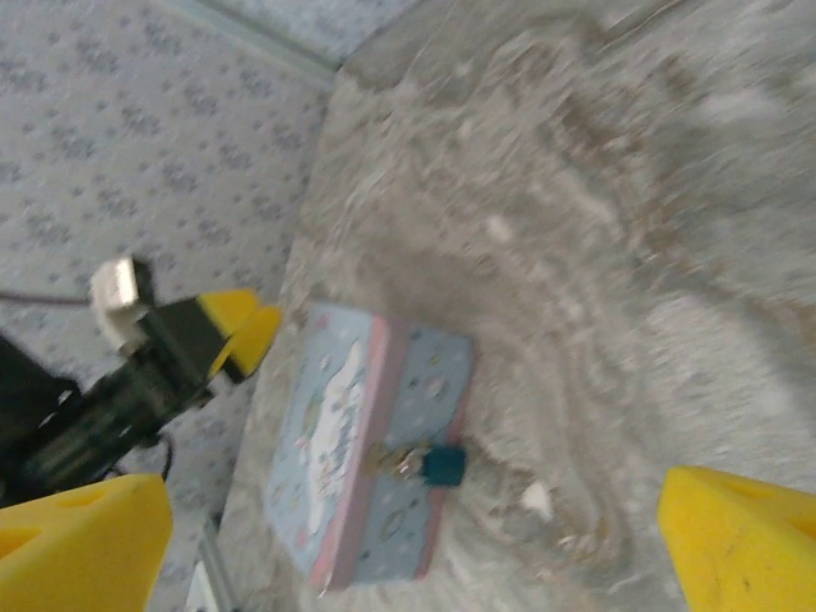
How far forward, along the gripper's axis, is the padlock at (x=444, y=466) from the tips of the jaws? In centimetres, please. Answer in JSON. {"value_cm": 17.3}
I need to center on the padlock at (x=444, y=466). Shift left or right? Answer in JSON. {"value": "right"}
